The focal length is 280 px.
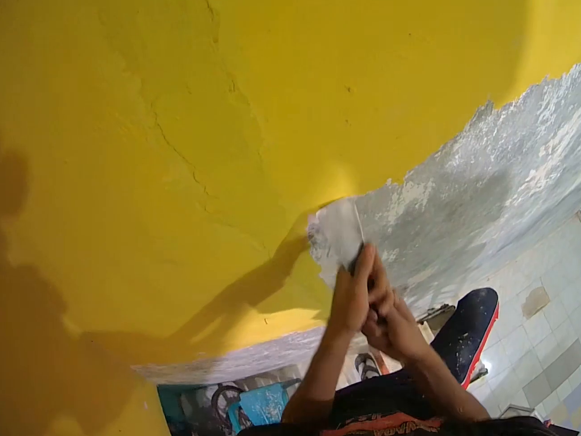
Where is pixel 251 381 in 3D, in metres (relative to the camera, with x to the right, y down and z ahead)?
(-0.466, 1.680, 2.484)

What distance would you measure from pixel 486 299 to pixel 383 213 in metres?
0.51

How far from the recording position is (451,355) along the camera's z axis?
1.726 ft

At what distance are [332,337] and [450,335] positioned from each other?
463 millimetres

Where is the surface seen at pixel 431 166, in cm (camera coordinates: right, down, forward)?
(17.7, -6.6, 31.3)

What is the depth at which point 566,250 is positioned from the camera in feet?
5.98

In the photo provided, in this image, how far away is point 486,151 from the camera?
320mm

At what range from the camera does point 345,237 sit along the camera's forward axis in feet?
1.05

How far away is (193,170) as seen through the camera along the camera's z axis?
0.22 m

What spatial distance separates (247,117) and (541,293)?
312.0 centimetres

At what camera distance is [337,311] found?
0.33 metres

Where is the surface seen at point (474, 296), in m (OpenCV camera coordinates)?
(0.508, 0.230, 0.630)

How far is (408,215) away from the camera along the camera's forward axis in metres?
0.41

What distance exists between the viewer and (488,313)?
1.858ft

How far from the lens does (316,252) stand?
42.4 cm
